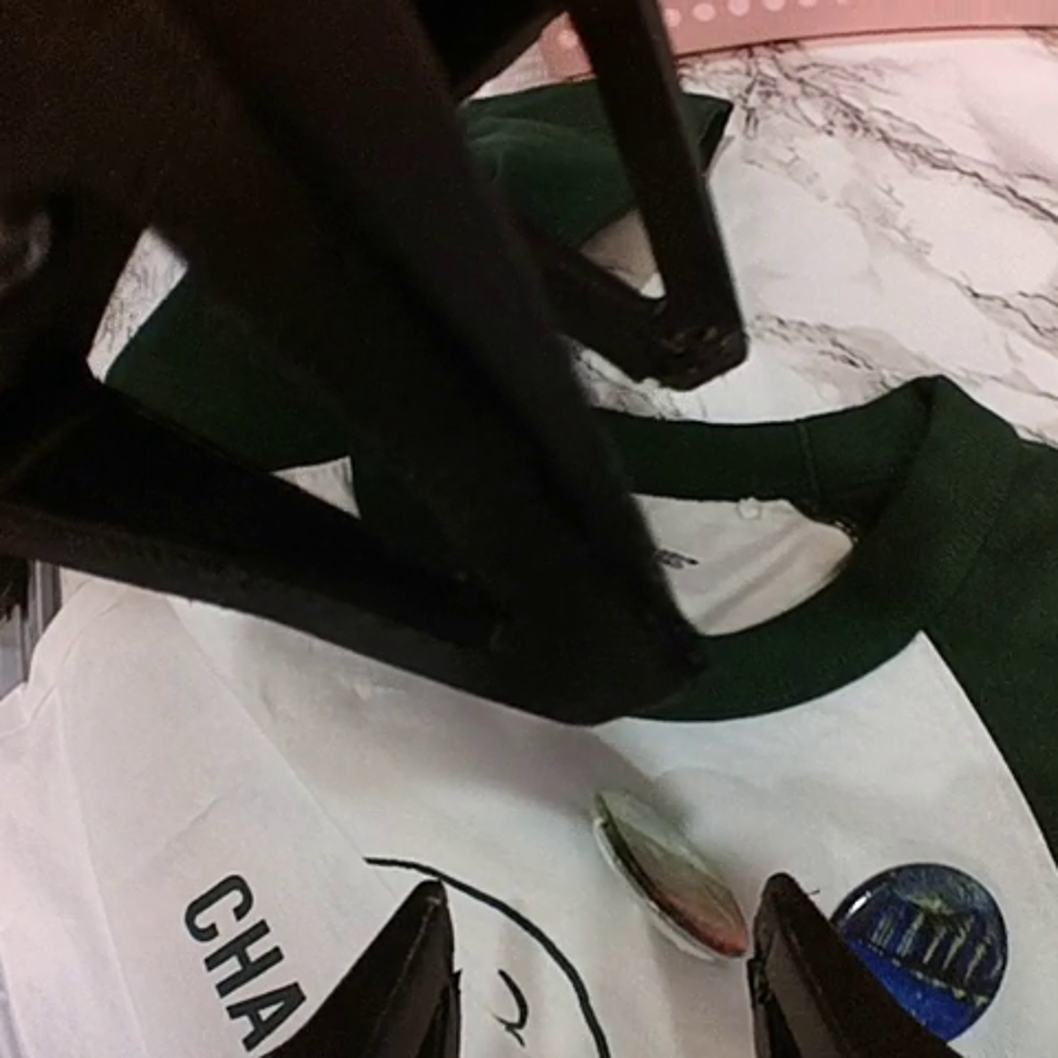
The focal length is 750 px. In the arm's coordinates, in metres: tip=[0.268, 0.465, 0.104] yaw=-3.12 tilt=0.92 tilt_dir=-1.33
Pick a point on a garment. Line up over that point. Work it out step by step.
Garment: pixel (984, 666)
Going straight down, the gripper lands at: (649, 904)
Error right in the image ≈ 0.072 m
Error up in the image ≈ 0.044 m
Image right, in the arm's axes = (cos(yaw), sin(yaw)) = (cos(-3.12), sin(-3.12)) = (-1.000, -0.022)
Image up, in the arm's axes = (-sin(yaw), cos(yaw)) = (0.022, -1.000)
Move = error right × image right + error up × image up = 0.072 × (-1.000, -0.022) + 0.044 × (0.022, -1.000) = (-0.071, -0.046) m
Target = tip + move = (0.268, 0.465) + (-0.071, -0.046) = (0.197, 0.419) m
Length of the move = √((-0.071)² + (-0.046)²) = 0.085 m
Lined up already (within 0.02 m)? 0.085 ≥ 0.02, so no
